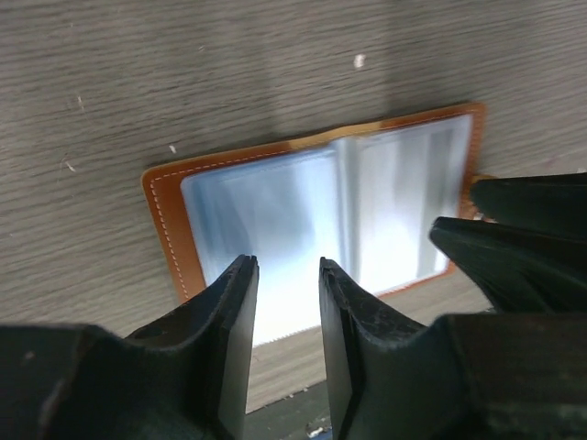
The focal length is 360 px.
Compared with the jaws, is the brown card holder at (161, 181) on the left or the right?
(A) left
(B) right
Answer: A
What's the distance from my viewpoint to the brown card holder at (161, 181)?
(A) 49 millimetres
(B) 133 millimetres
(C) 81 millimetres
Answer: B
